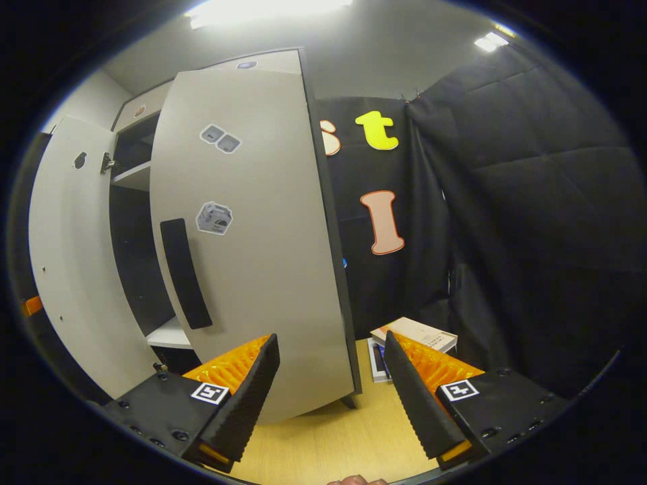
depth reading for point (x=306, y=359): 317 mm.
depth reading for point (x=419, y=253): 962 mm.
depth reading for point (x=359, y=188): 882 mm.
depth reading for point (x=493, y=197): 575 mm.
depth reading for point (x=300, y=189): 306 mm.
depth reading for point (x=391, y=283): 925 mm.
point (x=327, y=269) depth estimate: 328 mm.
